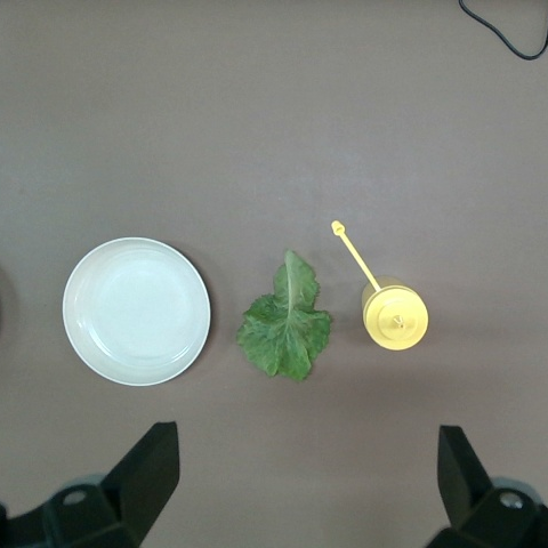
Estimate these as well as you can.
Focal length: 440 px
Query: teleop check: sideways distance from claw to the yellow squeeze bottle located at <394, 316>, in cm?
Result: The lateral shift required before the jaws line up with the yellow squeeze bottle located at <394, 316> is 6.4 cm to the right.
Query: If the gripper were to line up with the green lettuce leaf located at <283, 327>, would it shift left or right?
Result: To line up with the green lettuce leaf located at <283, 327>, the gripper must shift left.
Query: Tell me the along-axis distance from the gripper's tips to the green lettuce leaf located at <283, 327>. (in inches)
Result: Looking down the gripper's axis, the fingertips are behind the green lettuce leaf located at <283, 327> by 16.4 in.
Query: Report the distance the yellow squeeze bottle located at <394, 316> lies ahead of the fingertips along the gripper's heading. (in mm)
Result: Only counting the approach direction, the yellow squeeze bottle located at <394, 316> is forward of the fingertip plane by 262 mm.
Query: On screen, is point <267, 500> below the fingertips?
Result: Yes.
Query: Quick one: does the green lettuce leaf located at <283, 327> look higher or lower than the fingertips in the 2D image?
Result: In the 2D image, the green lettuce leaf located at <283, 327> appears higher than the fingertips.
